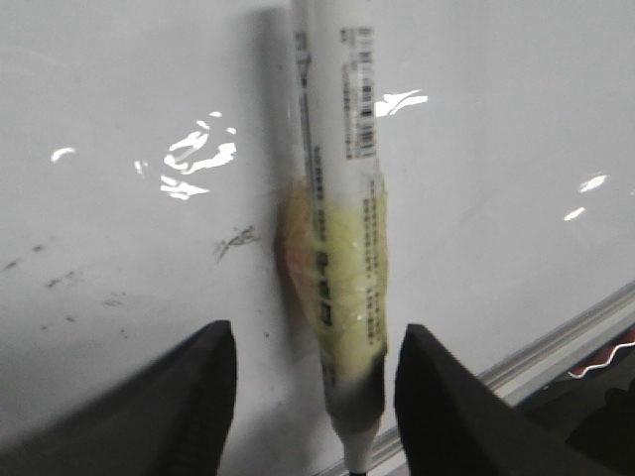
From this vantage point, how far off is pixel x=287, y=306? 0.130 m
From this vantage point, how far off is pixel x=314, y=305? 0.111 m
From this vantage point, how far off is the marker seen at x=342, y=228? 0.102 m
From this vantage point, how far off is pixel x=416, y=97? 0.137 m
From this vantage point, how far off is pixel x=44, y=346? 0.104 m
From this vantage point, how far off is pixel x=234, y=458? 0.132 m
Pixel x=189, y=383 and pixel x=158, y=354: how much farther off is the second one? 0.033 m
